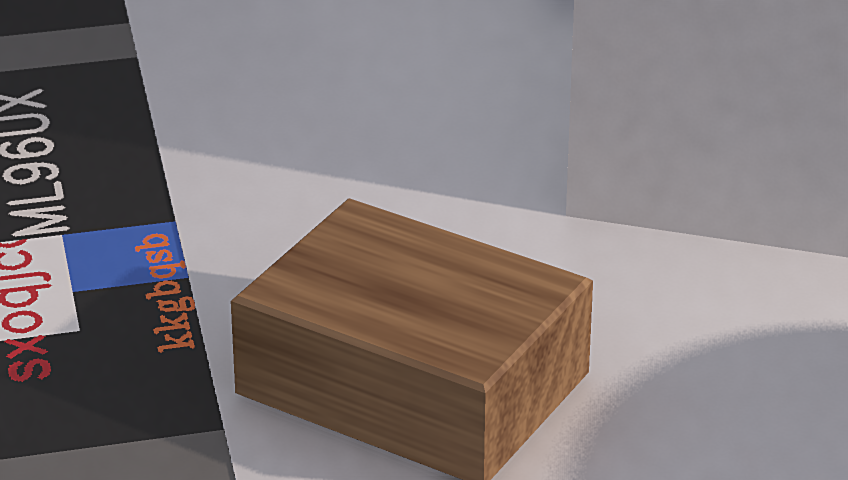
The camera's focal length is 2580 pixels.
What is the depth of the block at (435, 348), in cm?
53.3
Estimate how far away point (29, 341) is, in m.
0.551
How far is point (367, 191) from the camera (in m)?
0.599
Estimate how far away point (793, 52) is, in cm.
55.2
